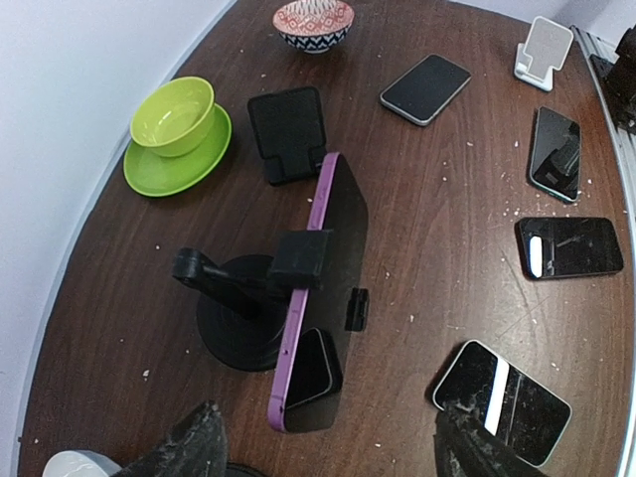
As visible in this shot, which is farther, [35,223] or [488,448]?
[35,223]

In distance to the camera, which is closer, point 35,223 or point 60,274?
point 35,223

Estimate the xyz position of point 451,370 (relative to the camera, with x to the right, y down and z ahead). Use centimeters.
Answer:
(11.1, 10.8, 27.2)

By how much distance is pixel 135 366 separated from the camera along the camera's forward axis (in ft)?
0.970

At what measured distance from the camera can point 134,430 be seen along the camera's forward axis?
271 mm

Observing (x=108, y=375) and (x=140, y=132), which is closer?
(x=108, y=375)

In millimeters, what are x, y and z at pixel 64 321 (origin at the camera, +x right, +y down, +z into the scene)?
(-323, 89, 317)

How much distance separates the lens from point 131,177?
14.29 inches

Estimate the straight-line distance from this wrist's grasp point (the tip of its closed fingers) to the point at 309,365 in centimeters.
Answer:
5.1

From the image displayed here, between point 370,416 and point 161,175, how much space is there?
355 mm

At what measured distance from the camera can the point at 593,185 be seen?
340mm

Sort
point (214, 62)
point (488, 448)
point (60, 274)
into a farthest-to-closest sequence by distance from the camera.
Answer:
point (214, 62) > point (60, 274) > point (488, 448)

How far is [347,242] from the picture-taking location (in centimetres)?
18.7

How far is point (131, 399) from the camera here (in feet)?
0.927

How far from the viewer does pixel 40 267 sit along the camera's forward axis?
0.320m

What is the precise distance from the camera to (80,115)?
1.093ft

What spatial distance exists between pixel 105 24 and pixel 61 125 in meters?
0.153

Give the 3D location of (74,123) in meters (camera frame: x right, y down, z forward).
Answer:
(-0.327, -0.161, 0.326)

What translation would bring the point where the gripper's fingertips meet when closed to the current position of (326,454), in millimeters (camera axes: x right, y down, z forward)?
(-2, 130, 166)

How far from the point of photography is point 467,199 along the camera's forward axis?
342 millimetres

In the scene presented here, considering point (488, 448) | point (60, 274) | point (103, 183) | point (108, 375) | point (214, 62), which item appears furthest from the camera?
point (214, 62)

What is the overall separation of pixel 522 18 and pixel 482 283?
0.586 metres

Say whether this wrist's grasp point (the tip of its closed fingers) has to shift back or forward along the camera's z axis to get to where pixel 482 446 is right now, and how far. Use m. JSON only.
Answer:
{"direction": "back", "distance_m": 0.029}

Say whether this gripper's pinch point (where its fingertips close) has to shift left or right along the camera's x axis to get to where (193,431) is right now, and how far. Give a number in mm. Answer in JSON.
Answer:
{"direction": "left", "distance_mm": 35}

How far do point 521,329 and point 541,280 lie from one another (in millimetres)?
59

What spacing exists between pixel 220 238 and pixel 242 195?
0.182 ft

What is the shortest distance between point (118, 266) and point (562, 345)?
496 mm
